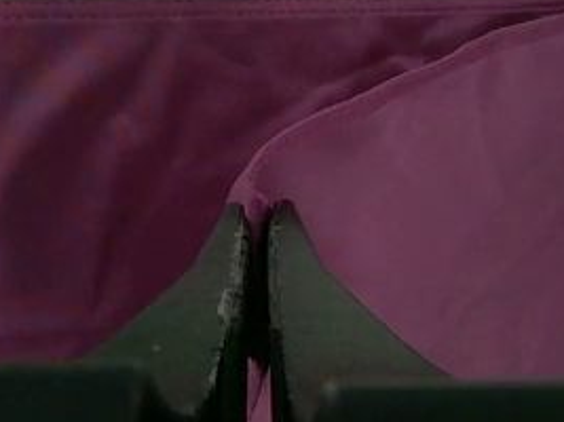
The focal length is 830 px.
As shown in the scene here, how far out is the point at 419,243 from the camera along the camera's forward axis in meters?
0.285

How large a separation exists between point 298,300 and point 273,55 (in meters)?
0.163

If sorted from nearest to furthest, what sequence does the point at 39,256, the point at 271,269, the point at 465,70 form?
the point at 271,269 → the point at 39,256 → the point at 465,70

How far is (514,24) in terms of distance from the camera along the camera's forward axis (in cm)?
28.7

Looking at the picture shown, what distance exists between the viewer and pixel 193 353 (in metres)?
0.083

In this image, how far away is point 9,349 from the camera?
23.4 cm

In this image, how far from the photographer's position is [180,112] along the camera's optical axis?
0.243 meters

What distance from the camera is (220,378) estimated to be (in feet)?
0.255

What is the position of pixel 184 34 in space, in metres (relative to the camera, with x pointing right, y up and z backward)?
(-0.029, 0.052, -0.240)

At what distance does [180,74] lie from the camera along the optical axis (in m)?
0.241

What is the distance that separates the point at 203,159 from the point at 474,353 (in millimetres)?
125

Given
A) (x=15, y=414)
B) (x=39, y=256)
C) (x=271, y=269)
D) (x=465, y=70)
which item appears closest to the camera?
(x=15, y=414)

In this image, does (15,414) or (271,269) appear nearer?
(15,414)

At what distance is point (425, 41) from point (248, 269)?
179mm

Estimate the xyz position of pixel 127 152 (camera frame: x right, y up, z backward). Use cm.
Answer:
(-4.5, 1.7, -23.8)

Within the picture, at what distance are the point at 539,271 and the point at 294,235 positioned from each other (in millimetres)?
205

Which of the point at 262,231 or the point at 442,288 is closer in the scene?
the point at 262,231

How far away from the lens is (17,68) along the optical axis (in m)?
0.223

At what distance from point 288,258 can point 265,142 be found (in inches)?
5.63

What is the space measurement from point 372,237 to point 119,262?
85 millimetres

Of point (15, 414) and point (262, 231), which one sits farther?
point (262, 231)

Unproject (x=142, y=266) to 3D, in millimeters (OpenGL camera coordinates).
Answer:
(-41, -16, -246)

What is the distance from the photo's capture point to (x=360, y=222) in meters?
0.274
